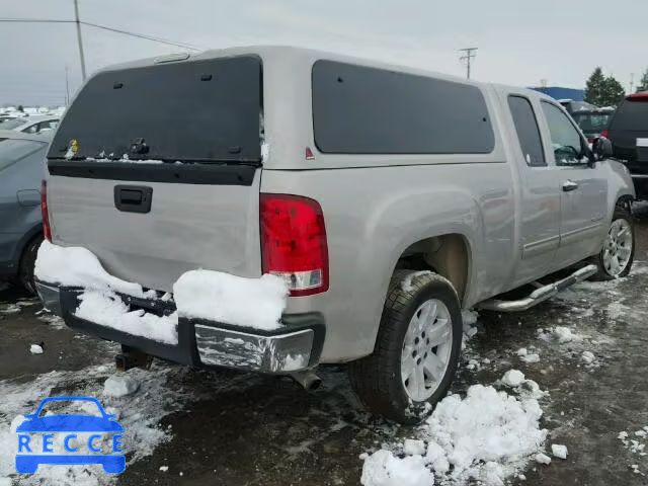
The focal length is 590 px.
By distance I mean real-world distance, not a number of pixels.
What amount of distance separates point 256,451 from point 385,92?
6.45 feet

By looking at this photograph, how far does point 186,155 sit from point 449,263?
1717 mm

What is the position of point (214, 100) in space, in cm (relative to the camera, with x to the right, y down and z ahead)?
(-50, -65, 267)

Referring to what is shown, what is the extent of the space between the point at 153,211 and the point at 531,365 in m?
2.69

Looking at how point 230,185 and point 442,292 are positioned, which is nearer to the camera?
point 230,185

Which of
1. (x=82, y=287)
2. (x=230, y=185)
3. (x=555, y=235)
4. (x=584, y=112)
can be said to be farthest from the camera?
(x=584, y=112)

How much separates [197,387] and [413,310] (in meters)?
1.52

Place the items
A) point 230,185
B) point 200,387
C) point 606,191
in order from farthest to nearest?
1. point 606,191
2. point 200,387
3. point 230,185

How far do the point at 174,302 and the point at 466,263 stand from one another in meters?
1.77

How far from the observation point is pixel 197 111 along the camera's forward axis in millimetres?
2715

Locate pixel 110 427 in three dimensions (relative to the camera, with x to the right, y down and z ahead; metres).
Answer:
(-1.14, 0.99, 3.14)

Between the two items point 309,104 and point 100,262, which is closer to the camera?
point 309,104

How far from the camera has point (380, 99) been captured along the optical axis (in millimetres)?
3045

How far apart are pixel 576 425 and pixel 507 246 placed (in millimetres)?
1174

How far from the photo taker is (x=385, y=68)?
125 inches

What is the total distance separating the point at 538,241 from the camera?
418 cm

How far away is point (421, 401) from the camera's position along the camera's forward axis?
315 cm

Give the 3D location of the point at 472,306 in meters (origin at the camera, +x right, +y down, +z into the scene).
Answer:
(0.94, 0.40, 3.73)

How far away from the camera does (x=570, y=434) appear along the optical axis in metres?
3.09

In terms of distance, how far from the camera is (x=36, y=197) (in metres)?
5.21

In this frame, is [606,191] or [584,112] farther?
[584,112]

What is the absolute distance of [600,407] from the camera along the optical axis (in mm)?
3385

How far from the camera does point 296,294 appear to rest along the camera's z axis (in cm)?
244
